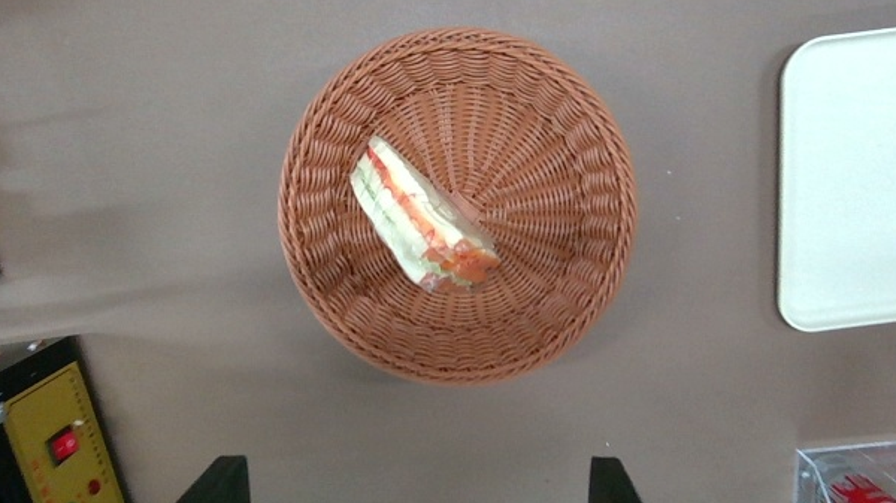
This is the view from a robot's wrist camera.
- What forward advance puts the fingertips level with the basket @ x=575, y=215? Round it.
- 36 cm
- How far in front of the end effector tip, along its axis, is the sandwich? Round it.
- 27 cm
- Side of the basket with respect to the end effector: left or right?
- right
- The sandwich: left or right of the hand?
- left
